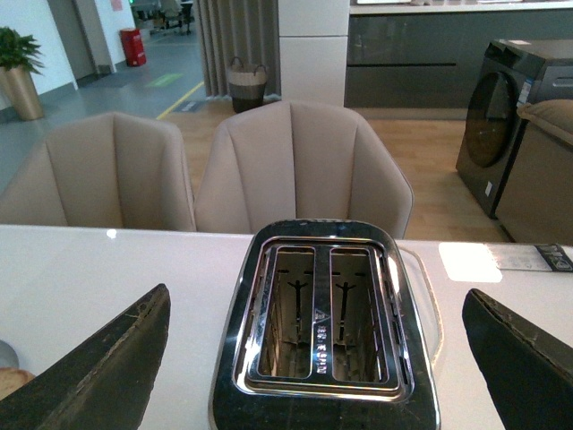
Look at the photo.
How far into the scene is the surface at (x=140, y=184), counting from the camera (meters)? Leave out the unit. 0.823
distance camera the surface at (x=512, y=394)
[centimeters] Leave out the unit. 8.1
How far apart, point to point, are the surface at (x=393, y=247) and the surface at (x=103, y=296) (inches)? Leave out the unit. 18.4
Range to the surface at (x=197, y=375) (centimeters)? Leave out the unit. 44.8
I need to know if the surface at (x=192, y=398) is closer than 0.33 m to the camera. no
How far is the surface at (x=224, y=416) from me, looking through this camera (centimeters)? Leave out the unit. 21.8
